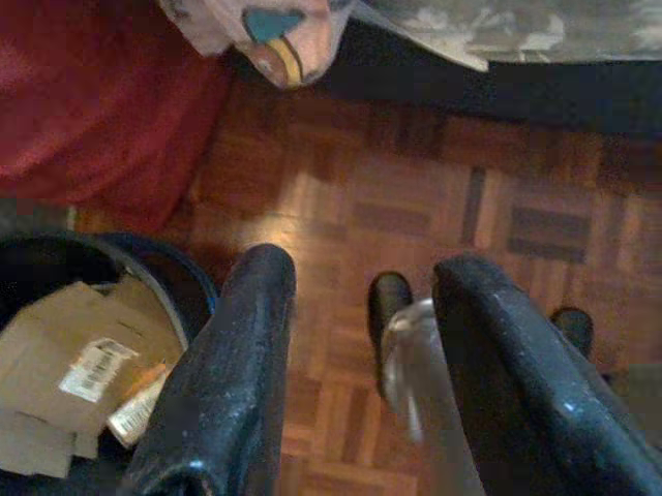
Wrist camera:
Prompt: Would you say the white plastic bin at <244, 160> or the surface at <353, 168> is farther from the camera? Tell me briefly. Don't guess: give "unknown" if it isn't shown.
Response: unknown

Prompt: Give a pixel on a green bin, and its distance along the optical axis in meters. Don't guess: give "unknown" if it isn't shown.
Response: unknown

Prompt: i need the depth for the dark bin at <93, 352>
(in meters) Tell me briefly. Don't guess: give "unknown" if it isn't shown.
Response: About 0.454 m.

